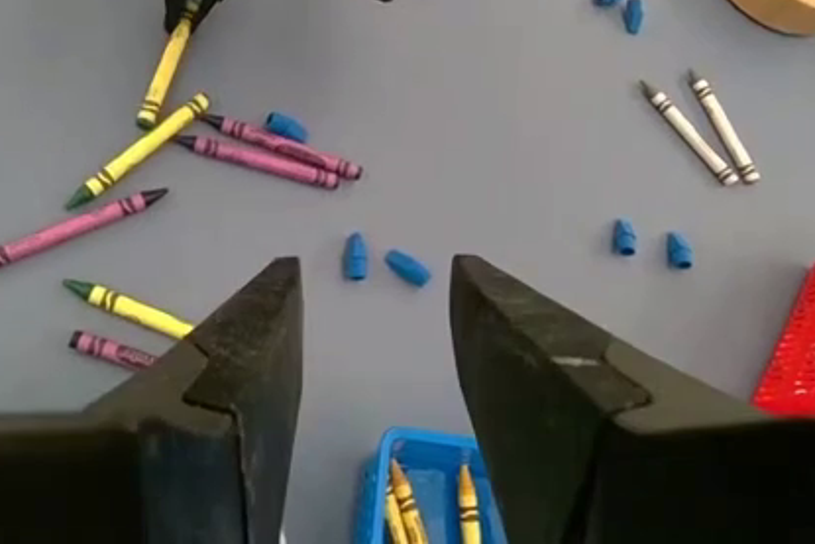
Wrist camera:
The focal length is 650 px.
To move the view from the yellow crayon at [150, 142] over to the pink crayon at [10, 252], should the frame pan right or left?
Left
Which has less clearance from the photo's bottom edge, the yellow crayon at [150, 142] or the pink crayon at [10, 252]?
The pink crayon
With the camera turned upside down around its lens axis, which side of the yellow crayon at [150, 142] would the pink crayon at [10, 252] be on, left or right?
Right
